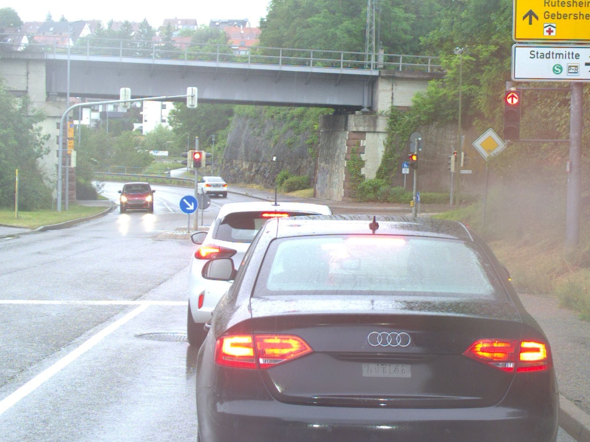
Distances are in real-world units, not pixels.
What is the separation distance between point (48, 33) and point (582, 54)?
193 feet

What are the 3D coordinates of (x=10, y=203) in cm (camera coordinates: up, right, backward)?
(85, -1391, -6408)

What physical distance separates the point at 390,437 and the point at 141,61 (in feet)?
240

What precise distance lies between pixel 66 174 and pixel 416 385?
7294cm

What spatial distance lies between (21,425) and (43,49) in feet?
228

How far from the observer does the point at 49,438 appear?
8058 millimetres

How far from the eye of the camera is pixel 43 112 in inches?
3016

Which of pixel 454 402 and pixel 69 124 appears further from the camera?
pixel 69 124

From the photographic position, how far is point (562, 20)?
2115 centimetres

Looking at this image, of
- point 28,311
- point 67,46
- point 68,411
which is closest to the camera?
point 68,411

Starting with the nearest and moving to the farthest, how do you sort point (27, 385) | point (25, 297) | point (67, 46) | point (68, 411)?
1. point (68, 411)
2. point (27, 385)
3. point (25, 297)
4. point (67, 46)

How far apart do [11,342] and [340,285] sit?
7.99 meters

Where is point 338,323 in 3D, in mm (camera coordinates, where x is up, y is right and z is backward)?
(-443, 192, -5695)

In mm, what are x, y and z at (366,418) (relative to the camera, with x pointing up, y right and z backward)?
(-856, 312, -5672)

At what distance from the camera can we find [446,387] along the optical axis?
224 inches

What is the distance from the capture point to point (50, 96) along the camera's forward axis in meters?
76.6

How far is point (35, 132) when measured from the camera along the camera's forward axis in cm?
6710

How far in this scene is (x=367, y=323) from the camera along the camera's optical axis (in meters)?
5.70

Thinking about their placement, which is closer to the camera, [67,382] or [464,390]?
[464,390]

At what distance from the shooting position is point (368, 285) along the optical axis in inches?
226

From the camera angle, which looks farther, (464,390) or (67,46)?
(67,46)

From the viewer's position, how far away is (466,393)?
568 centimetres

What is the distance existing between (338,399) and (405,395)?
29 centimetres
